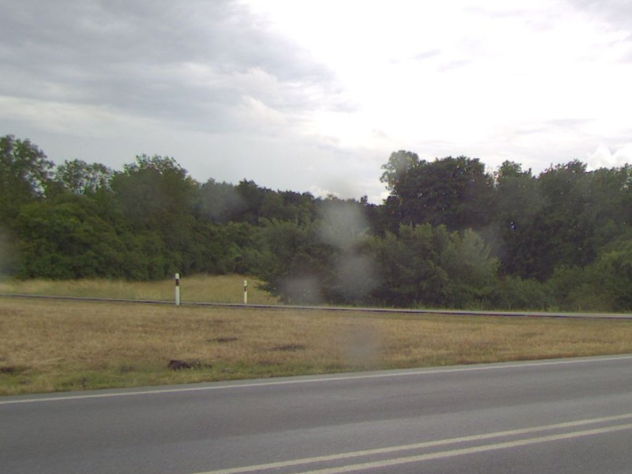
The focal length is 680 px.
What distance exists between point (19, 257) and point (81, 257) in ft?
15.2

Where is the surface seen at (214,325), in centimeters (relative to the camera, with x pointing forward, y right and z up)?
(1651, -239, -205)

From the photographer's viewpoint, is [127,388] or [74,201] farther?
[74,201]

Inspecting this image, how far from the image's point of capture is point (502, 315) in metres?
21.5

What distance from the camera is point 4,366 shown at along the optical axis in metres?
10.7

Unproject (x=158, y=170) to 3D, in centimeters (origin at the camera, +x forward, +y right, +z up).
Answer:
(8091, -1785, 724)

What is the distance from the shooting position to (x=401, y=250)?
4568 cm

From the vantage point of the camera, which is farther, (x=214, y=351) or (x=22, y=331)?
(x=22, y=331)

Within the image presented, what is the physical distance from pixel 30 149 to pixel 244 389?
70.6 meters

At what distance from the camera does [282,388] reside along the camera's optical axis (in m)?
8.37

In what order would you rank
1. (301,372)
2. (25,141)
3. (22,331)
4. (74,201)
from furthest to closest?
(25,141), (74,201), (22,331), (301,372)

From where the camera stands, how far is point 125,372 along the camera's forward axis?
32.8 feet

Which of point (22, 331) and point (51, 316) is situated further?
point (51, 316)

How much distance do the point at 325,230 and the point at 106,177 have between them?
134 feet

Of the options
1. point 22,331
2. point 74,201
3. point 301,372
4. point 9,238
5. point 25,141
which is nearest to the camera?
point 301,372

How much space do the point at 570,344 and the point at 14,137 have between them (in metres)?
71.2

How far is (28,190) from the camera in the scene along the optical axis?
235ft

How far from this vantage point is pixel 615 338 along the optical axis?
49.6ft

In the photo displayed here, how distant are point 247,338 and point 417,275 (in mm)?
32133

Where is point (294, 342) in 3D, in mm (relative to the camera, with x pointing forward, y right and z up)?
(13627, -406, -2044)

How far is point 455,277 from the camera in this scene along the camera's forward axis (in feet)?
152

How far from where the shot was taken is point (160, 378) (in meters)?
9.36

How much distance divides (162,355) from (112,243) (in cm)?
5332
